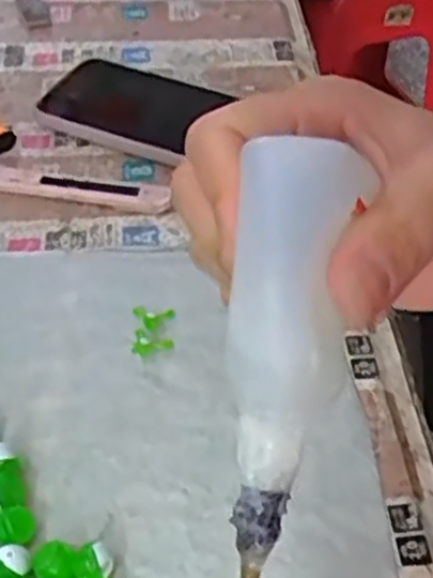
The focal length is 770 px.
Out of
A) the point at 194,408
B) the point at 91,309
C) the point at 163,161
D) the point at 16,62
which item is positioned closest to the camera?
the point at 194,408

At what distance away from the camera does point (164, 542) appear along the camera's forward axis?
0.305 meters

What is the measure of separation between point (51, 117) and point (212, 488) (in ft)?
0.922

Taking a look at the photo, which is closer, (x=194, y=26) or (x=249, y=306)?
(x=249, y=306)

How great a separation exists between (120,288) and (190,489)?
12.6cm

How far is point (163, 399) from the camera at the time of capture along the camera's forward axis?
0.355 meters

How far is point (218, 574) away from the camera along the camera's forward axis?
0.296 m

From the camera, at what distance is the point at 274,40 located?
0.592 m

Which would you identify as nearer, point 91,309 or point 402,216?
point 402,216

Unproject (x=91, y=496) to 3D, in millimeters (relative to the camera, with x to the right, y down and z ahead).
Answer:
(-52, 87, 321)

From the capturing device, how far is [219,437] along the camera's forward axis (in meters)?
0.340

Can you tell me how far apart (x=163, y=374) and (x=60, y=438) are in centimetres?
5.7

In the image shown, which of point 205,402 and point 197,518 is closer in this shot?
point 197,518

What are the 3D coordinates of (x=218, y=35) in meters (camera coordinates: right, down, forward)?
(0.002, -0.190, 0.602)

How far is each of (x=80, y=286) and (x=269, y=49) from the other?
10.78 inches

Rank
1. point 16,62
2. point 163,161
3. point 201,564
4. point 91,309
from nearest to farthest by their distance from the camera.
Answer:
point 201,564, point 91,309, point 163,161, point 16,62

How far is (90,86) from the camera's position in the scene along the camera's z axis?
53.0 cm

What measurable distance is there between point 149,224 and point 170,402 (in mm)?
130

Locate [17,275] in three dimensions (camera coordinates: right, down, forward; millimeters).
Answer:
(-105, -6, 417)

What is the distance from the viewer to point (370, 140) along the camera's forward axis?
19.9 centimetres

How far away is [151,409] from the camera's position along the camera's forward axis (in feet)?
1.152

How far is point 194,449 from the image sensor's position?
33.6cm

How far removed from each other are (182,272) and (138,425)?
9.9 cm
